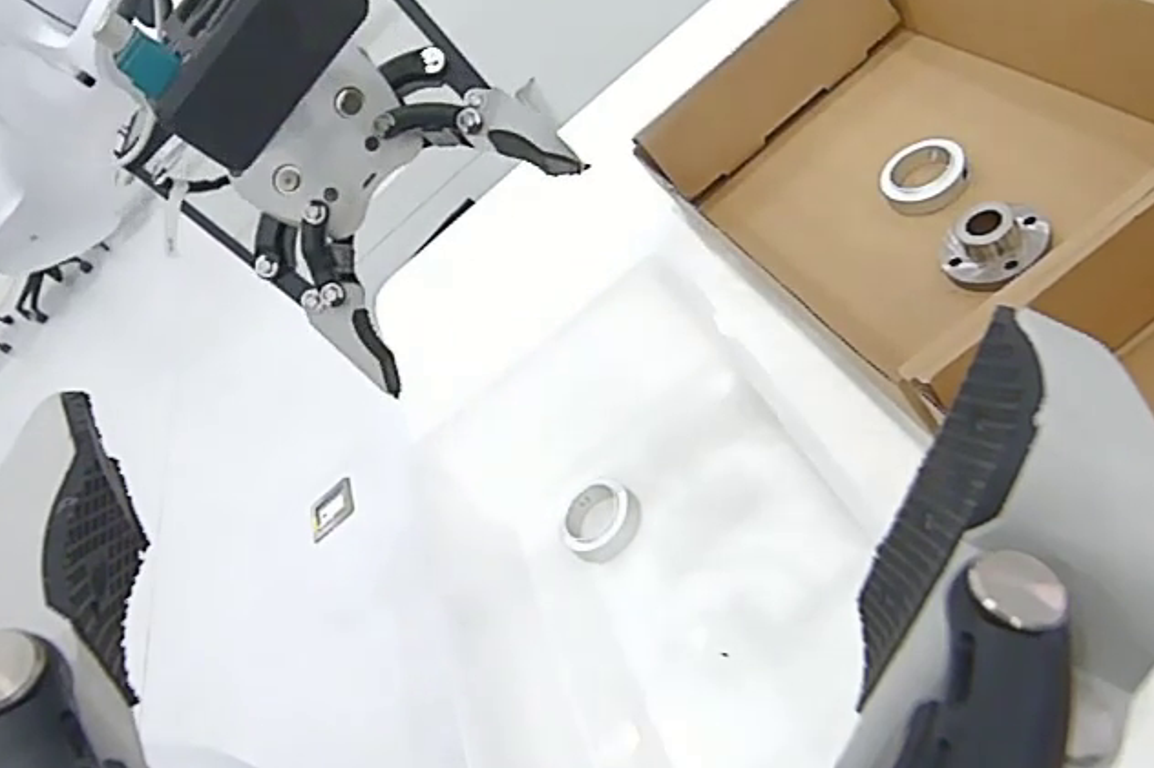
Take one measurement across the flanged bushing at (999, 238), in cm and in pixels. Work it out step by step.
Actual size ≈ 5.9 cm
Edge pixels: (946, 276), (1036, 213)
Apparent size = √((1036 - 946)² + (276 - 213)²) = 110 px
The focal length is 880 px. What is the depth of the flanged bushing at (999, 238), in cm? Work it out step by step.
Distance = focal length · actual size / apparent size = 880 · 5.9 / 110 = 47.2 cm
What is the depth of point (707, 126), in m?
0.626
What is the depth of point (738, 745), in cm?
39.7
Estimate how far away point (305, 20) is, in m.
0.252
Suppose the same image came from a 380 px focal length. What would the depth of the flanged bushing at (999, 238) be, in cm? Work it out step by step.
Distance = focal length · actual size / apparent size = 380 · 5.9 / 110 = 20.4 cm
